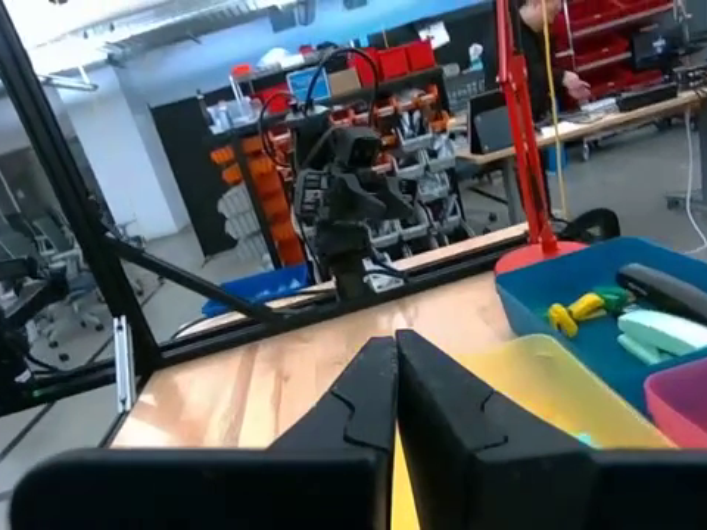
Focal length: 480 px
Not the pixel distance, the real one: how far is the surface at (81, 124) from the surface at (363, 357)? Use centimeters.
563 cm.
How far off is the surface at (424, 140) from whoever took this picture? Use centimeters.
229 cm.
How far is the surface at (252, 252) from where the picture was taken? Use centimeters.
293 cm.
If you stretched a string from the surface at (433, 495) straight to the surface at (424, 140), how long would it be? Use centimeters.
232 cm.
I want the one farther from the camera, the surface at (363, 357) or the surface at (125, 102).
The surface at (125, 102).
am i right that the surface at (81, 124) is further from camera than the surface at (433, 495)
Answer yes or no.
Yes.
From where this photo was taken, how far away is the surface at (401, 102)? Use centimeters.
229 cm.
